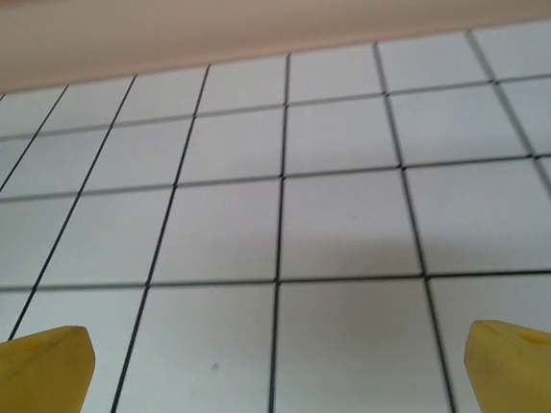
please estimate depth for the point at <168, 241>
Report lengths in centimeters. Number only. 30.8
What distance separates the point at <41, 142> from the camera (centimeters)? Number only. 42.9
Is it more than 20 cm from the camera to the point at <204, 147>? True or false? True
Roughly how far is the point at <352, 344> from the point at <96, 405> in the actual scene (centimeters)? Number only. 16.6
